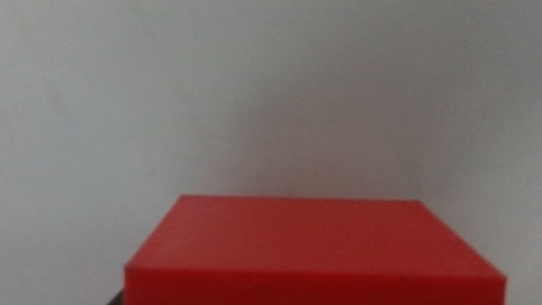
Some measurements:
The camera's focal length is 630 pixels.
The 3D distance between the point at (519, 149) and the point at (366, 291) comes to 3.0 inches.
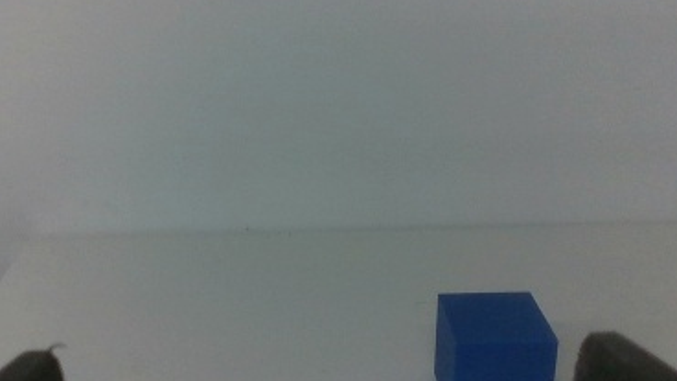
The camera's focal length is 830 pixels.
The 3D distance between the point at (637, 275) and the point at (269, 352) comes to 10.4 inches.
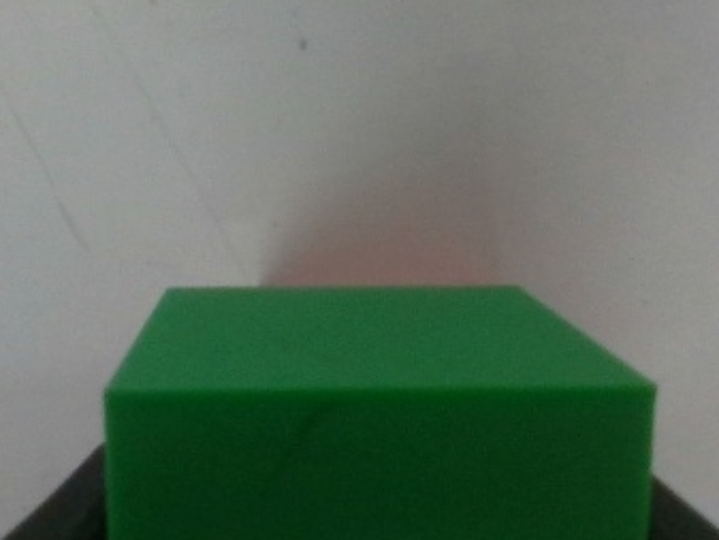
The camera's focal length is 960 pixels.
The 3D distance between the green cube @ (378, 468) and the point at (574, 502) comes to 0.8 inches.
